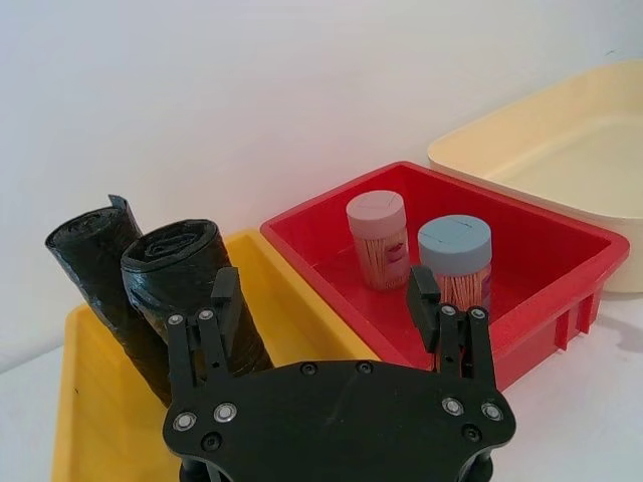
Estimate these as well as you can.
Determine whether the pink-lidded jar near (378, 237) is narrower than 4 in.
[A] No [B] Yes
[B] Yes
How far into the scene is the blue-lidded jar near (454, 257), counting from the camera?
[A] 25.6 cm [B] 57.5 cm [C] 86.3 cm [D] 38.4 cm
[A] 25.6 cm
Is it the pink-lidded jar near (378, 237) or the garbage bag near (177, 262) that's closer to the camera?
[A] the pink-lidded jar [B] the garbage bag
[B] the garbage bag
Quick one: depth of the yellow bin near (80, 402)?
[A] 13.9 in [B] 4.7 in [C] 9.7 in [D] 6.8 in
[C] 9.7 in
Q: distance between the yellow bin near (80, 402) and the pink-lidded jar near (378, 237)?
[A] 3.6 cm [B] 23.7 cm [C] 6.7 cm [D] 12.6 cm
[B] 23.7 cm
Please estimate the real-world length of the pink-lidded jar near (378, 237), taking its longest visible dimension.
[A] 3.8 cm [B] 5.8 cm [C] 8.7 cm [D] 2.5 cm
[C] 8.7 cm
